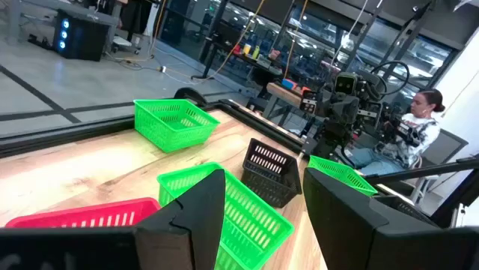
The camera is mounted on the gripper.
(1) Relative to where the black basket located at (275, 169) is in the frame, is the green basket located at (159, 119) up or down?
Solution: Up.
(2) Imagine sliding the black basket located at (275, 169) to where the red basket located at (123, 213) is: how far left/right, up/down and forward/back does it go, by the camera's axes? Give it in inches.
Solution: Left 7.6 in, down 0.1 in and back 12.7 in.
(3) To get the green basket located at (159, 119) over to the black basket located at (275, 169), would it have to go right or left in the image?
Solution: Right.
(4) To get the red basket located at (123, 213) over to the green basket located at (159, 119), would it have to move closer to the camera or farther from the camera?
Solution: Farther.
